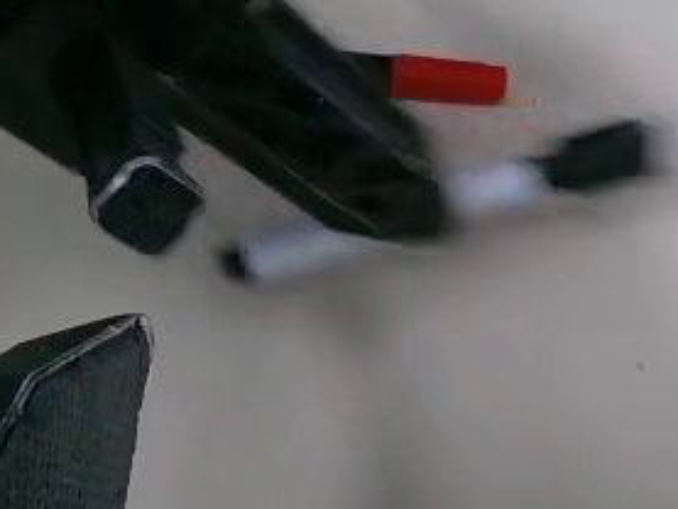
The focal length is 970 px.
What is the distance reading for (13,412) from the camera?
0.238 ft

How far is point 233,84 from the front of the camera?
166 millimetres

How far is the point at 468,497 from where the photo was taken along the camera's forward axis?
171 mm

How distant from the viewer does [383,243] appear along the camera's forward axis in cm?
21.7

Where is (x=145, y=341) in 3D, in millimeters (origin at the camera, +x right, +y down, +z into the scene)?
(-21, 9, 105)

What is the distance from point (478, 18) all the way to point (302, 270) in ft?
0.426

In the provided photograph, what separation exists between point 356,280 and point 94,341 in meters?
0.120

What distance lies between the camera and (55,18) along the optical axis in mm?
157

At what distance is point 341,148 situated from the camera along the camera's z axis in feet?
0.587

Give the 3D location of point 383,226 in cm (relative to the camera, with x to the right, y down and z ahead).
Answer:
(0.9, -0.6, 19.6)

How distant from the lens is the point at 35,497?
0.073 meters

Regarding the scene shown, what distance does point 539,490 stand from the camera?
172 mm

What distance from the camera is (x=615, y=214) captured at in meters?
0.226

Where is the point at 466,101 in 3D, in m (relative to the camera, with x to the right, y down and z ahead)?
(0.033, -0.040, 0.253)

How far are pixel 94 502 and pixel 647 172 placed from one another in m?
0.174
